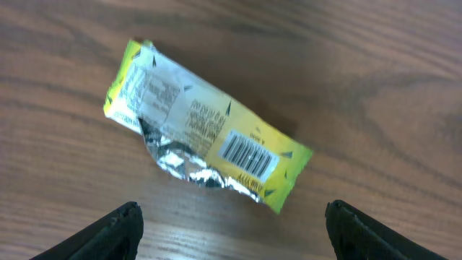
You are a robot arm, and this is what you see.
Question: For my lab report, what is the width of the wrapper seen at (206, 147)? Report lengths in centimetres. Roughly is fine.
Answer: 6 cm.

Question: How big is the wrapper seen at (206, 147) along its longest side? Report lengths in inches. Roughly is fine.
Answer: 5 in.

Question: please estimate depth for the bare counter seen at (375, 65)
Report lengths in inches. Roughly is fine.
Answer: 7 in.

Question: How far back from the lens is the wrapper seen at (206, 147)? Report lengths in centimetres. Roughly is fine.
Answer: 13 cm.

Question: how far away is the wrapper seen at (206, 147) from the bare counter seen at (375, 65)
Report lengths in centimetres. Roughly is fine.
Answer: 14 cm.

